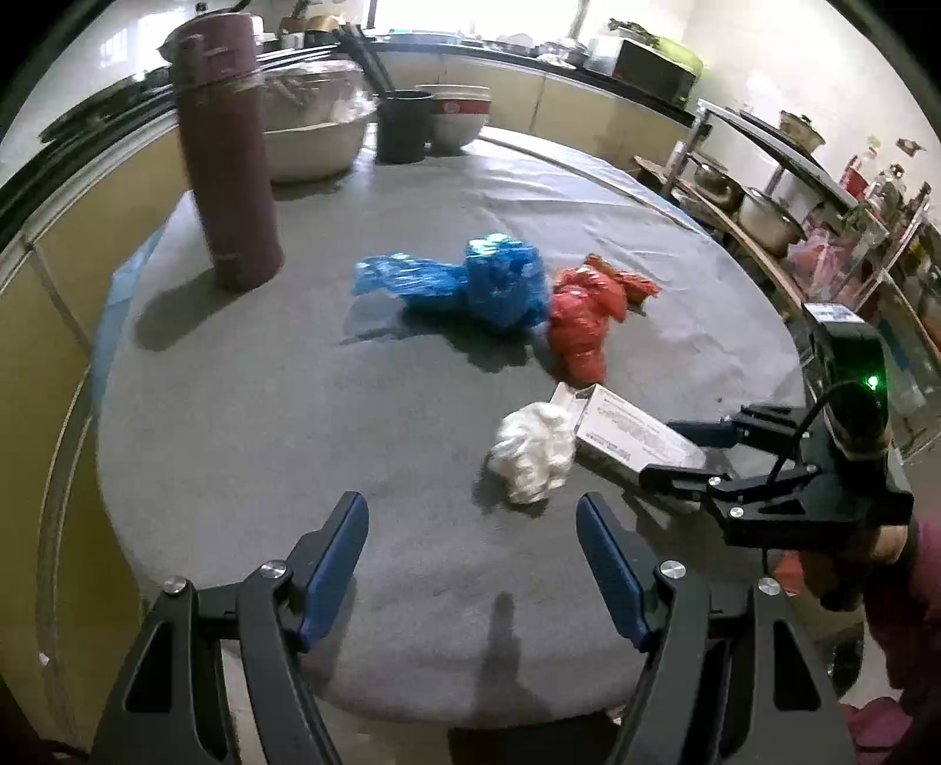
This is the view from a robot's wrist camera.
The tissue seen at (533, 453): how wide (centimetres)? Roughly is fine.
5 cm
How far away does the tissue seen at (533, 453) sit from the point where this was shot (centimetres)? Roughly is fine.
18 cm
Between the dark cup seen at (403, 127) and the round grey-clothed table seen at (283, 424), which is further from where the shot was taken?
the dark cup
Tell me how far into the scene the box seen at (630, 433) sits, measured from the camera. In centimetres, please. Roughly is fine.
21 cm
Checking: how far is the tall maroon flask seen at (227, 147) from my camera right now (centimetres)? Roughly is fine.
14 cm
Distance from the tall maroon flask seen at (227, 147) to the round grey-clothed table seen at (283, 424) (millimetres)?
183 mm
